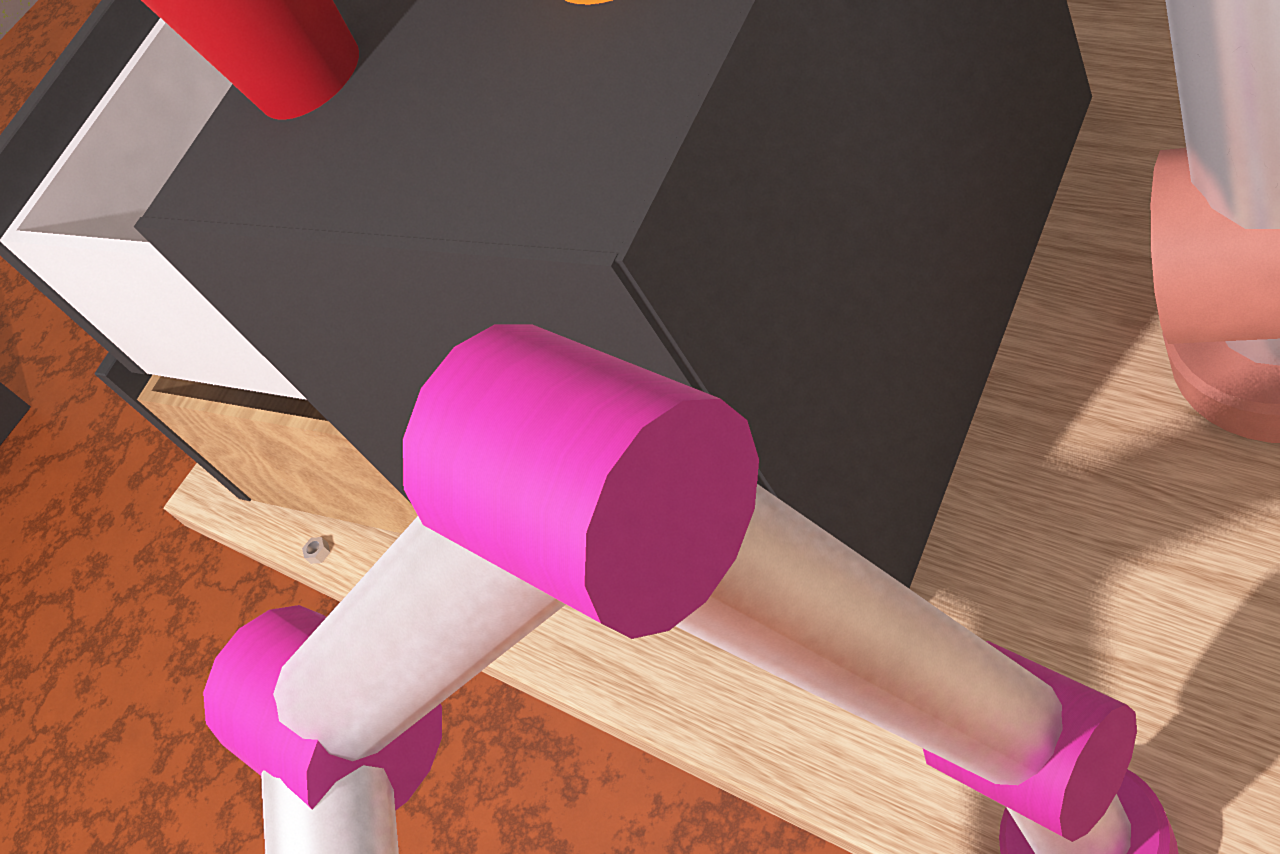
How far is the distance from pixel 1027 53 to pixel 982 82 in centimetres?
6.8

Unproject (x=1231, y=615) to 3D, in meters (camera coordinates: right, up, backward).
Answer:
(0.296, -0.094, -0.767)

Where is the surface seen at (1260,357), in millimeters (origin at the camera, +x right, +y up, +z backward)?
(322, 36, -796)

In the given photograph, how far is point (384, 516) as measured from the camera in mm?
1012

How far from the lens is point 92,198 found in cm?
90.0

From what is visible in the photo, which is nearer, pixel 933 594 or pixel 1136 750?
pixel 1136 750

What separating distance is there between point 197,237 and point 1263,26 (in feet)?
1.60

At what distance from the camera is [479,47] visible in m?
0.70

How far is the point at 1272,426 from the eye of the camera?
79.4cm

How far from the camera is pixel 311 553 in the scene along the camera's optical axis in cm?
105.9

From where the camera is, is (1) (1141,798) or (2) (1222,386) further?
(2) (1222,386)

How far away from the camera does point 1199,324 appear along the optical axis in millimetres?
762

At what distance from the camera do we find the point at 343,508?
1034 millimetres

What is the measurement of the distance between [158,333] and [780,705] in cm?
41.4

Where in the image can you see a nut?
(313, 547)

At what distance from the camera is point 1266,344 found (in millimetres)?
785

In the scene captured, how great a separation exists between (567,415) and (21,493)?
2.48m

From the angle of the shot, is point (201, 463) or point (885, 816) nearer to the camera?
point (885, 816)
